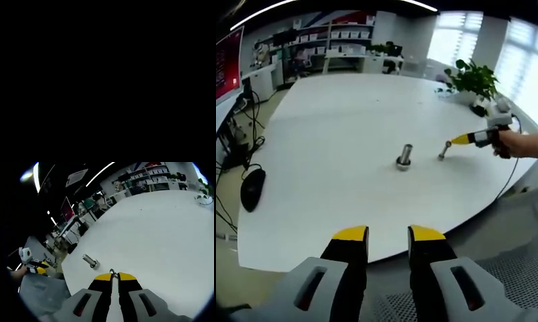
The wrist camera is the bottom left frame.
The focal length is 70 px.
As seen in the photo, which lies farther from the camera: the surface at (73, 238) or the stud located at (90, 261)?

surface at (73, 238)

how far away is the surface at (122, 195) from the camera in this shot
Give it in centimetres. Leave out the unit.

298.4

From where this photo was taken, how far away is the surface at (136, 250) in centimetres? Leave out the unit.

21.0

Between the surface at (81, 254) and the surface at (154, 249), which is nearer the lens?

surface at (154, 249)

Give me the range from the camera to the surface at (129, 202). Give it in centimetres. Leave out the unit.

60.6

Estimate how far the surface at (81, 254) lies from the stud located at (90, 261) in the physical scene. Give it in centimetres. Leave out the unit.

19.3

Looking at this photo, what's the depth of the surface at (137, 252) in centimetres? Leave out the unit.

20.1

If I drew a straight line from the surface at (73, 238) to the surface at (129, 202), how long would it be in centimetres? Leave out the unit.

192.7

